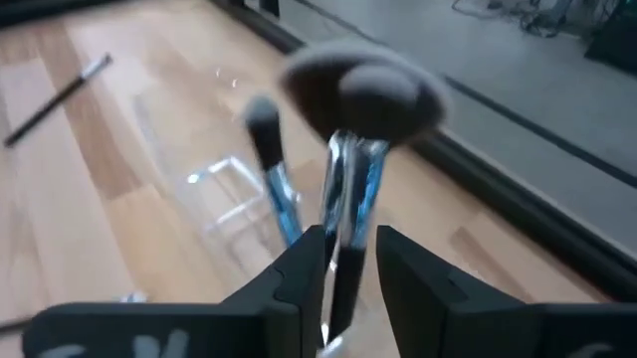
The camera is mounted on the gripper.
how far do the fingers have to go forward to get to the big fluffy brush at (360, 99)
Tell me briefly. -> Still 2 centimetres.
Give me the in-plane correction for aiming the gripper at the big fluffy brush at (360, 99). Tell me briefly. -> Shift it 0 centimetres to the right and 4 centimetres up.
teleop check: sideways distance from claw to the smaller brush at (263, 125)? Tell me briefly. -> Approximately 3 centimetres to the left.
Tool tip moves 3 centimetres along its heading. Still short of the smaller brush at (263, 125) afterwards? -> nope
